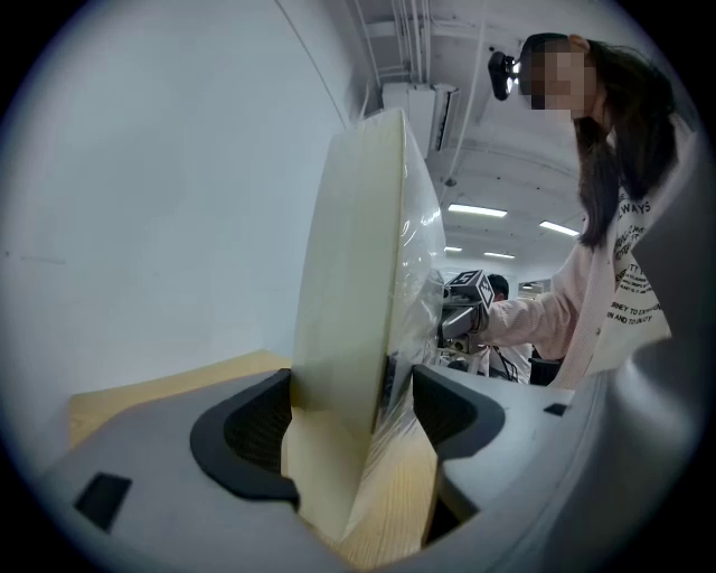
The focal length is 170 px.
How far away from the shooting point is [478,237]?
16.540 feet

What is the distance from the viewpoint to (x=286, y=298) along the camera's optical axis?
718 mm

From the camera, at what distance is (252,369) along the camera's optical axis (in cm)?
43.4

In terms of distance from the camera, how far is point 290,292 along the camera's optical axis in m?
0.740

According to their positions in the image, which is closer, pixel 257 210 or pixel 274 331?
pixel 257 210

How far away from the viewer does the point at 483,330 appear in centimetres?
25.5

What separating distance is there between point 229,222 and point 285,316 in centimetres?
45.8

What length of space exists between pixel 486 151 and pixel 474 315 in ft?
11.627

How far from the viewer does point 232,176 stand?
14.29 inches

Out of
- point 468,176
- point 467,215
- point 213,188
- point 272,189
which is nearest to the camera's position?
point 213,188

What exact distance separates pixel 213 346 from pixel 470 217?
593.4 cm

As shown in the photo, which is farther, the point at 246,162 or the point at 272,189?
the point at 272,189

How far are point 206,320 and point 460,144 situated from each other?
2.818 m

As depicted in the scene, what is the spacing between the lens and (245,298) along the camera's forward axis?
0.501m

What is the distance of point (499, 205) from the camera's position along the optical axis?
325.7 cm

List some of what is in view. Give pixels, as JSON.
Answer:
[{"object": "folder", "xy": [364, 280]}]

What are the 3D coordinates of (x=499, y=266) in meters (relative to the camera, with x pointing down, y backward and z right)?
(-0.730, -5.093, 5.174)

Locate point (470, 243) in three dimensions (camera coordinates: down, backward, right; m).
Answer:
(-1.578, -5.367, 4.081)
